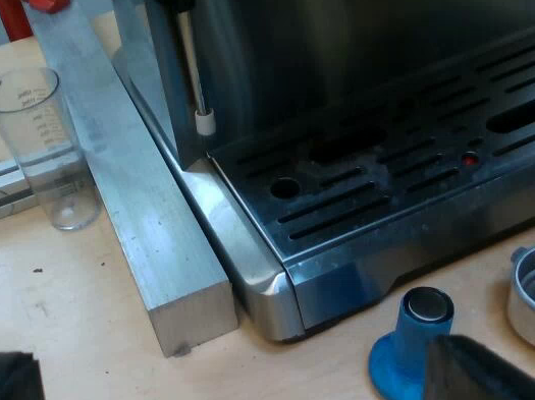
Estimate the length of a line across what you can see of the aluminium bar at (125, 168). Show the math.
Actual span ≈ 4.9 cm
Edges: (95, 181), (160, 155)
Apparent span = √((160 - 95)² + (181 - 155)²) = 70 px
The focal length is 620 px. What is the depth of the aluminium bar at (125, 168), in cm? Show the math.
Distance = focal length · actual span / apparent span = 620 · 4.9 / 70 = 43.4 cm
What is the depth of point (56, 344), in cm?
40.5
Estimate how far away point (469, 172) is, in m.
0.378
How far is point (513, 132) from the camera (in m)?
0.394
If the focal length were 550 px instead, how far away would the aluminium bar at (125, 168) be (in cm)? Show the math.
Distance = focal length · actual span / apparent span = 550 · 4.9 / 70 = 38.5 cm
